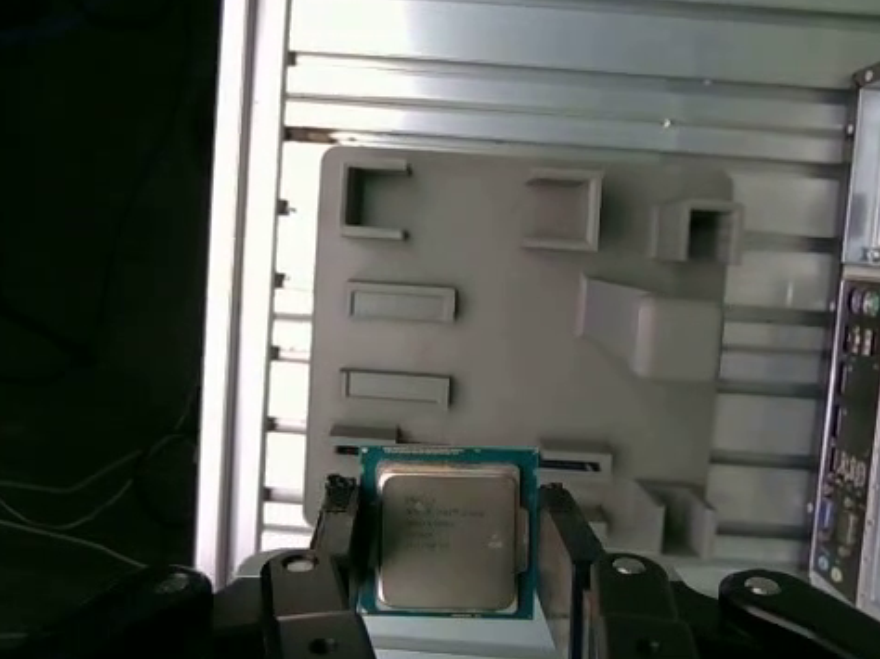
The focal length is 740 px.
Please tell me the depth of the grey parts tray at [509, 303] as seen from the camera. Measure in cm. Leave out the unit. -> 39.1
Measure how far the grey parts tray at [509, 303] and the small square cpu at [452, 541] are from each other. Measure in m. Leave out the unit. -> 0.244
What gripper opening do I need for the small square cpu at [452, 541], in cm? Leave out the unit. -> 3.3
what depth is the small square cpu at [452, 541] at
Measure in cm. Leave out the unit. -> 15.4
